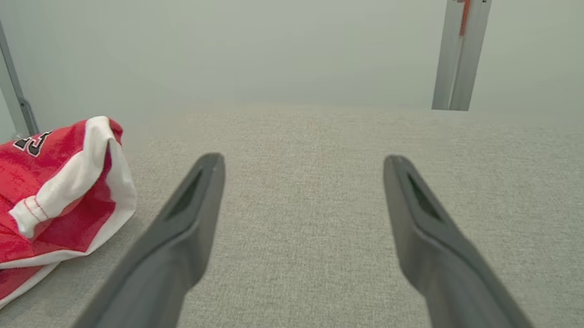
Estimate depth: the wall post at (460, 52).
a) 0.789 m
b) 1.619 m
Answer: a) 0.789 m
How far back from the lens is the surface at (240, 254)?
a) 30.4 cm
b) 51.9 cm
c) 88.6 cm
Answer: a) 30.4 cm
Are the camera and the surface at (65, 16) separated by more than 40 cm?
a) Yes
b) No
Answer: a) Yes
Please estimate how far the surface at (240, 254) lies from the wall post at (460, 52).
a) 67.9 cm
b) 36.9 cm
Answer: a) 67.9 cm
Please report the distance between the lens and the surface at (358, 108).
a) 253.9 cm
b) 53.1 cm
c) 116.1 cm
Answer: b) 53.1 cm
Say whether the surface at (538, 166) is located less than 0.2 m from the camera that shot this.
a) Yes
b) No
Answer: b) No
